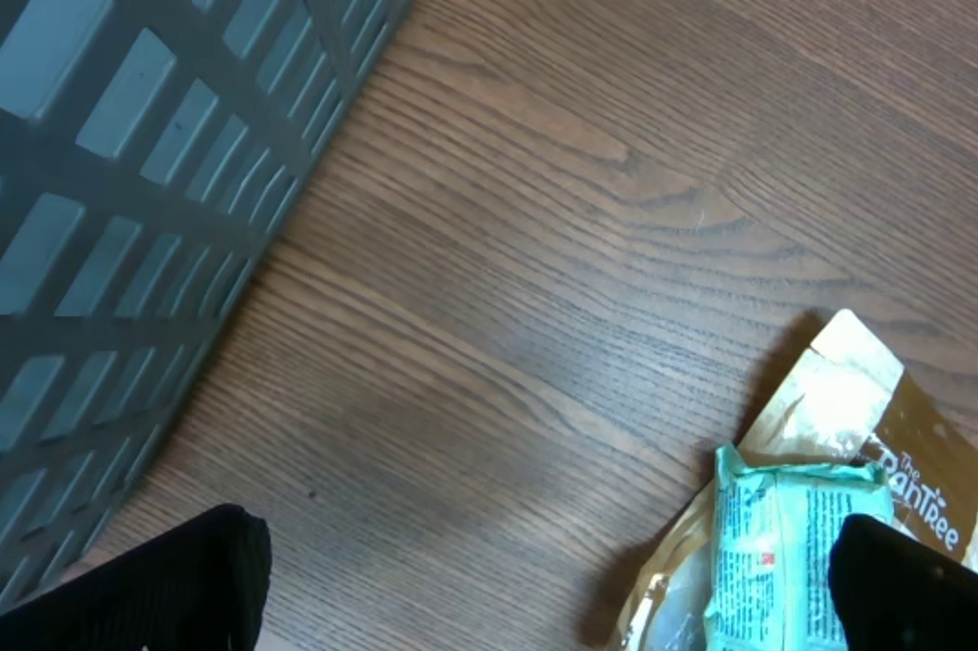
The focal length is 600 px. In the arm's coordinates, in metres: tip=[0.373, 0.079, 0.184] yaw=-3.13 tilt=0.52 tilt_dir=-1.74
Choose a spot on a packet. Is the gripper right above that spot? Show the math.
Packet: at (849, 414)
Spot straight below the gripper: (501, 421)
Error right in the image ≈ 0.154 m
Error up in the image ≈ 0.006 m
Image right, in the arm's axes = (cos(yaw), sin(yaw)) = (cos(-3.13), sin(-3.13)) = (-1.000, -0.012)
Image up, in the arm's axes = (-sin(yaw), cos(yaw)) = (0.012, -1.000)
Move = error right × image right + error up × image up = 0.154 × (-1.000, -0.012) + 0.006 × (0.012, -1.000) = (-0.154, -0.008) m
Target = tip + move = (0.373, 0.079) + (-0.154, -0.008) = (0.219, 0.071) m
Distance to move = √((-0.154)² + (-0.008)²) = 0.154 m
Lined up (within 0.02 m)? 0.154 ≥ 0.02, so no
